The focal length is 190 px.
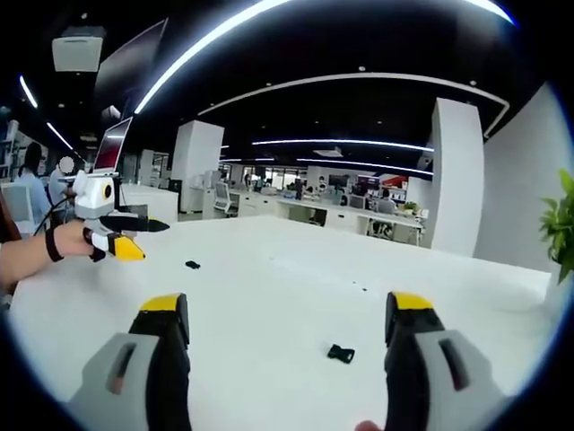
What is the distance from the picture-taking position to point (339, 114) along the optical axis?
3.51 m

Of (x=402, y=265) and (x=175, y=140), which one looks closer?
(x=402, y=265)

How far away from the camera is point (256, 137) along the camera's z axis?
4.95 metres

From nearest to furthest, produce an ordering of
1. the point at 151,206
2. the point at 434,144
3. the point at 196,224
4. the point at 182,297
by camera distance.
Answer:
the point at 182,297, the point at 196,224, the point at 151,206, the point at 434,144

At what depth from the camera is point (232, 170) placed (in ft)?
16.77

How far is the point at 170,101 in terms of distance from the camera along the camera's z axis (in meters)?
3.25

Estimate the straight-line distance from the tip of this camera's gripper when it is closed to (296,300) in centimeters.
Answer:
18.5

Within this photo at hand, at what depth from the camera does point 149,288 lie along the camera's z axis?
0.23m

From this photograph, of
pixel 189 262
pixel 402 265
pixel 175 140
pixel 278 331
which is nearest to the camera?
pixel 278 331

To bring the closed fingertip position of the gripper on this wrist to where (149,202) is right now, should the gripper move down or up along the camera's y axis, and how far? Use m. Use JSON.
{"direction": "up", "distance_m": 0.190}

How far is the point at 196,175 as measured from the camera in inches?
177.77

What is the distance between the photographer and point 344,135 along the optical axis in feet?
14.49

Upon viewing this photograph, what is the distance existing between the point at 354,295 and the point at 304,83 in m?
3.21

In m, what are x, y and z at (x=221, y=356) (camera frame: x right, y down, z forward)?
(-0.071, 0.155, 0.156)

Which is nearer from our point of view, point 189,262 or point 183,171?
point 189,262

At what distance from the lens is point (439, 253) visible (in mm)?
640

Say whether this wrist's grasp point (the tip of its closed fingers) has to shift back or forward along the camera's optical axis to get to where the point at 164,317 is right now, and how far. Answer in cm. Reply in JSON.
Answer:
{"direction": "back", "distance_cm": 5.8}

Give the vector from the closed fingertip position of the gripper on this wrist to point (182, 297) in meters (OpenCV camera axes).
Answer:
(-0.074, -0.005, -0.033)

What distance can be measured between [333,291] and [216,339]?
8.97 inches

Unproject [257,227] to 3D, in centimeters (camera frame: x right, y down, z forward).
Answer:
(-12.2, 5.5, 80.3)

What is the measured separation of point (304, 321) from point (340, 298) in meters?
0.10

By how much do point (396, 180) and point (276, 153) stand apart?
3349 millimetres

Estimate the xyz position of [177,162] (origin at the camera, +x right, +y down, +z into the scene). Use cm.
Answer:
(-306.8, -145.1, 454.3)

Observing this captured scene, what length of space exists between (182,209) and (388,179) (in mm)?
5518

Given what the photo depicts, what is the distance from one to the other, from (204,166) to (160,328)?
5221 mm

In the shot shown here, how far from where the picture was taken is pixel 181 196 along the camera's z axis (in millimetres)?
4376

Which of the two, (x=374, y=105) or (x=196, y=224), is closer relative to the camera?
(x=196, y=224)
